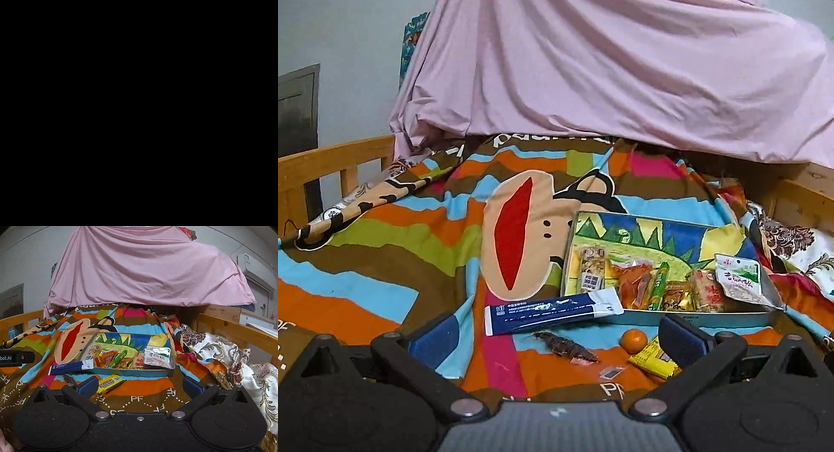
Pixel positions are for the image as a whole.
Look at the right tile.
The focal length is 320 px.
the blanket seen at (x=388, y=251) distance from viewpoint (cm):
38.1
depth order the point at (x=471, y=193) vs the box seen at (x=549, y=314) - farther:
point at (x=471, y=193)
distance camera to the tray seen at (x=705, y=319) (cm):
38.8
the point at (x=626, y=40) range from camera (cm):
74.6
the point at (x=718, y=296) distance from viewpoint (cm):
42.8
